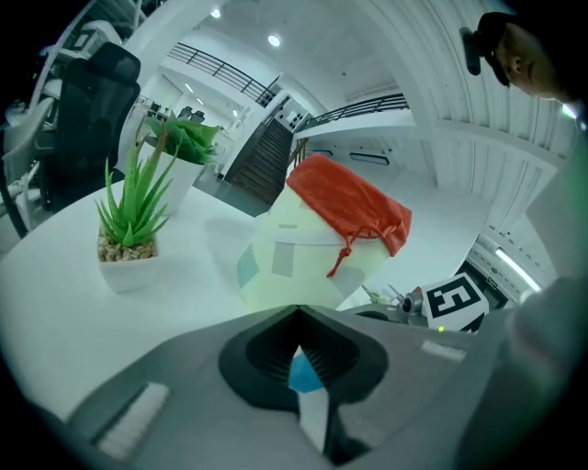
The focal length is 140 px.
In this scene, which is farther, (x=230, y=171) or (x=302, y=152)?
(x=302, y=152)

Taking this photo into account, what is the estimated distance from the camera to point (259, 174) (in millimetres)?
2924

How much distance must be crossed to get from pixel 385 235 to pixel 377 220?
1.4 cm

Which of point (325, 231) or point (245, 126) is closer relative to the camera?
point (325, 231)

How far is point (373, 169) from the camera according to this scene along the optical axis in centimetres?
279.1

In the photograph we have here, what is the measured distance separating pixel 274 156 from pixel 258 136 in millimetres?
1361

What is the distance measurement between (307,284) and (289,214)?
0.071 meters

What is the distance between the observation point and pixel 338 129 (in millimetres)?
2449

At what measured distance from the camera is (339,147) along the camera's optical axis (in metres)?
3.311

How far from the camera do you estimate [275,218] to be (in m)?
0.148

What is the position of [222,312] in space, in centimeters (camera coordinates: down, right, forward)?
(8.1, -7.8, 12.7)

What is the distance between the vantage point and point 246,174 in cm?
267.9

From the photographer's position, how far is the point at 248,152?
2.222 meters

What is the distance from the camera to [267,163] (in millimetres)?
3191

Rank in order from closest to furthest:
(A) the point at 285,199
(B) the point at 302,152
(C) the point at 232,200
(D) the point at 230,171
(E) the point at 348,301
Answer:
(A) the point at 285,199, (E) the point at 348,301, (C) the point at 232,200, (D) the point at 230,171, (B) the point at 302,152

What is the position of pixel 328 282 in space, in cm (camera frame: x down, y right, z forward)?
(4.3, 3.1, 12.7)

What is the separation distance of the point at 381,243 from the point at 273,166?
3723mm

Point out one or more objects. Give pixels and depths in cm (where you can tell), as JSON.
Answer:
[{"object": "dark staircase", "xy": [263, 155], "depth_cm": 313.3}, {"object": "black office chair", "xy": [92, 101]}]
